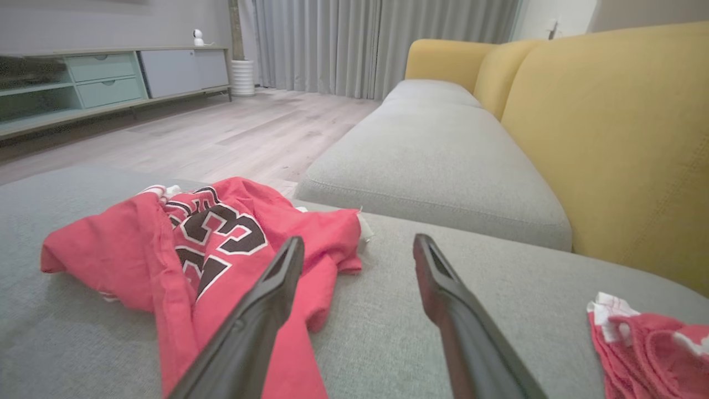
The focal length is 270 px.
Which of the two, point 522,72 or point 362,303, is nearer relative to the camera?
point 362,303

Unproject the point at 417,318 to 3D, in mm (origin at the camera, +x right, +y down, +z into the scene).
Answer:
(51, 79, 223)

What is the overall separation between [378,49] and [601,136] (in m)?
3.25

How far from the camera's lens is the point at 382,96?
341.1 cm

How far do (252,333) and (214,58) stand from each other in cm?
307.3

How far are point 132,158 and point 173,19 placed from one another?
174.3cm

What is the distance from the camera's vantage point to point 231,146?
1659 millimetres

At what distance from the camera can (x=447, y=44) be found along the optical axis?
2.33 metres

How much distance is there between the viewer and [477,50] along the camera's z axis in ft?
7.27

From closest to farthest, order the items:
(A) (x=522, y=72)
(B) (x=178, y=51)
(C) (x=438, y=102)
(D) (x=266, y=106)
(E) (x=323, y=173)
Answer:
1. (E) (x=323, y=173)
2. (A) (x=522, y=72)
3. (C) (x=438, y=102)
4. (B) (x=178, y=51)
5. (D) (x=266, y=106)

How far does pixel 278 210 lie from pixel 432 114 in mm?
894

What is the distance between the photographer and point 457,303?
0.246 ft

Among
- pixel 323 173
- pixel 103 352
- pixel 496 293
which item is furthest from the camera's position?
pixel 323 173

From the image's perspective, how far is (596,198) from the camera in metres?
0.49

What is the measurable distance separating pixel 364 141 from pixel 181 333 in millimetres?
611

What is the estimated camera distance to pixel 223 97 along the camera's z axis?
3.02 metres

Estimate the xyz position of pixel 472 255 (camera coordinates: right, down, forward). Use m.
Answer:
(0.135, 0.039, 0.312)

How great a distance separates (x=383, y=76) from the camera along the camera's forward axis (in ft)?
10.84

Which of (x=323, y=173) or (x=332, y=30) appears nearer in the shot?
(x=323, y=173)

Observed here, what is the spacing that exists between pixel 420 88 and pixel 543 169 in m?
1.23

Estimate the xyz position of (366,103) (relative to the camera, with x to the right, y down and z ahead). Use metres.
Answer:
(0.135, -1.391, 3.201)

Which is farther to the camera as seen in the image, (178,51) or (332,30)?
(332,30)

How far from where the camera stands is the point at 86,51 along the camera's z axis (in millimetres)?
1493
